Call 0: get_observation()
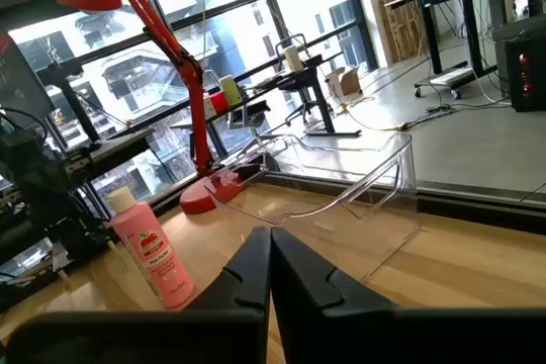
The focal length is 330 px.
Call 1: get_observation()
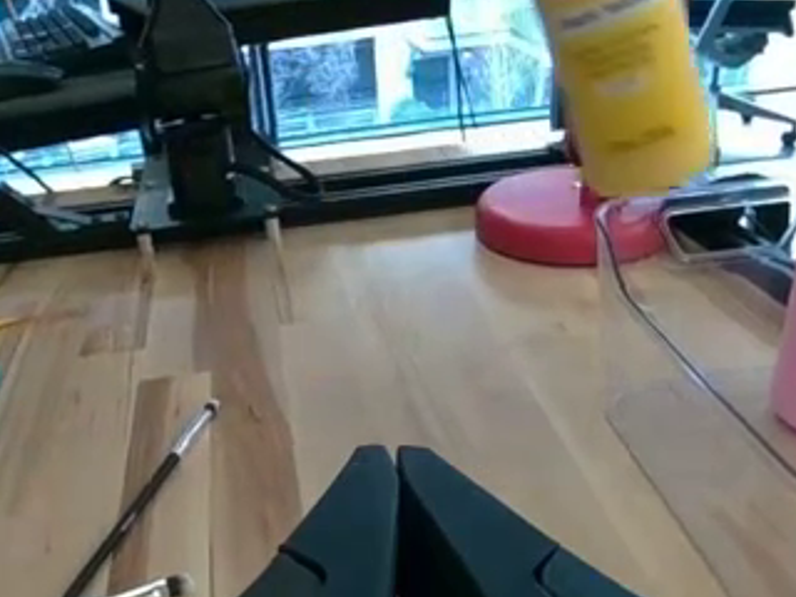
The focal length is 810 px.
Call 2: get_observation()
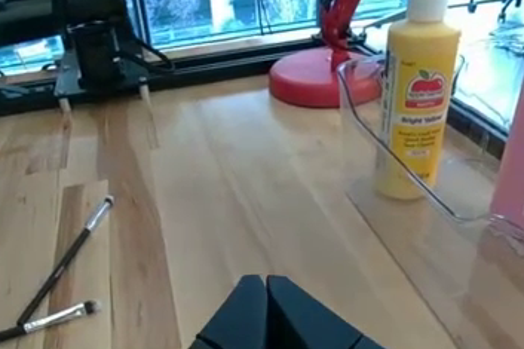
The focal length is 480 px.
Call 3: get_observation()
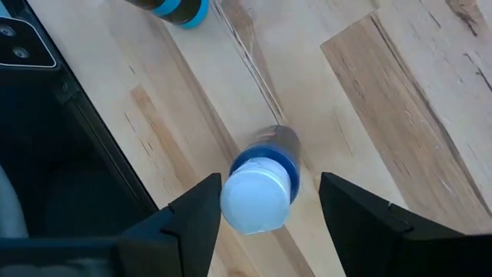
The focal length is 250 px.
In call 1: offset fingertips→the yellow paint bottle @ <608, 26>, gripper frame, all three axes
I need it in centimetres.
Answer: 8.8 right, 5.9 up, 20.8 forward
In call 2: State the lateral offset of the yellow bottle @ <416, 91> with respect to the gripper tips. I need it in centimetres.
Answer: 12.8 right
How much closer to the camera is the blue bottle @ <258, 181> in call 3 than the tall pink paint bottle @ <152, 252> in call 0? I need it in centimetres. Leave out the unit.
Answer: 30.1
